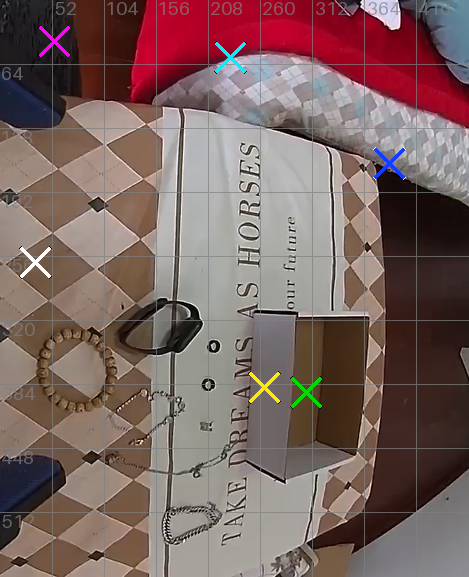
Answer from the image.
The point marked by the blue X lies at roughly 66.5 cm from the camera.
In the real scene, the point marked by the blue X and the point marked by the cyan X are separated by 35.7 cm, point to point.
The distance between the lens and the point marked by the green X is 48.8 cm.
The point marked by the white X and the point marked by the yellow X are 26.3 cm apart.
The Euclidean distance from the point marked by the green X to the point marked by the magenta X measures 49.3 cm.
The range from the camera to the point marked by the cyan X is 46.7 cm.
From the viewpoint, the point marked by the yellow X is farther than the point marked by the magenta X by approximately 11.0 cm.
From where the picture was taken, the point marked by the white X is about 31.4 cm away.
